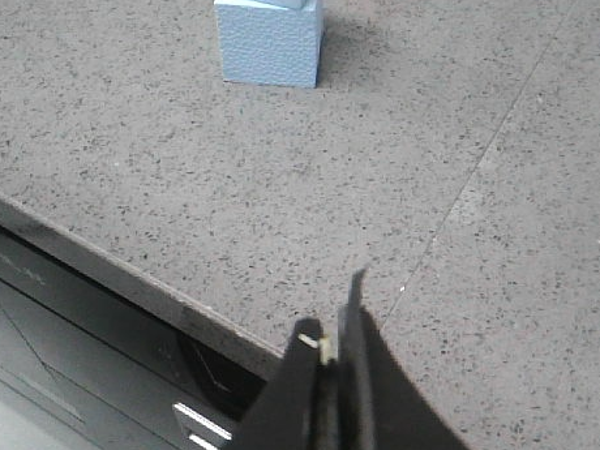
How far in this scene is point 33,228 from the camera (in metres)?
0.366

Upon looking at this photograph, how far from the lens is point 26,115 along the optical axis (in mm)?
396

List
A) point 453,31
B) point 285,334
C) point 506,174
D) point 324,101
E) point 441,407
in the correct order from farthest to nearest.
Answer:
1. point 453,31
2. point 324,101
3. point 506,174
4. point 285,334
5. point 441,407

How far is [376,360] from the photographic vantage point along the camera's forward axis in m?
0.095

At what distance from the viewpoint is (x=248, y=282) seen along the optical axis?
0.325 metres

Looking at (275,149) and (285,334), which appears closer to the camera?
(285,334)

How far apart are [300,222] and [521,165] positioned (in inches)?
5.34

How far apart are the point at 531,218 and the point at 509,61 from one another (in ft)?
0.440

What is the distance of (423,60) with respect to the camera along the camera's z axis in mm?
428

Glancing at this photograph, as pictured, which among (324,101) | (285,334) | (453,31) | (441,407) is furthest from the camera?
(453,31)

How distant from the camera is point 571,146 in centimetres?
38.0

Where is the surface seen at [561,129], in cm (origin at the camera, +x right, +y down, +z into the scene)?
(16.1, -5.9, 39.0)

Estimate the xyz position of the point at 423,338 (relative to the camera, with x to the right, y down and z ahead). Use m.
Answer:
(0.059, 0.054, 0.307)

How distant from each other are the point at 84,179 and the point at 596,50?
0.347m

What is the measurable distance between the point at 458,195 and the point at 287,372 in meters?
0.283

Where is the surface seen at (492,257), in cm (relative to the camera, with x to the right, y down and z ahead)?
(10.0, 1.7, 33.4)

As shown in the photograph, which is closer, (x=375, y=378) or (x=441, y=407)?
(x=375, y=378)

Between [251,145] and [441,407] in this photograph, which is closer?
[441,407]

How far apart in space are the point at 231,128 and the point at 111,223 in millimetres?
93

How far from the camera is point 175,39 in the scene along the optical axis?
441 millimetres

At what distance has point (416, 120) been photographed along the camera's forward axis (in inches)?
15.52

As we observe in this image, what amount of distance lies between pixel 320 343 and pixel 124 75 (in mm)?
358

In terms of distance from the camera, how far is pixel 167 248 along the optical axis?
33.7 cm
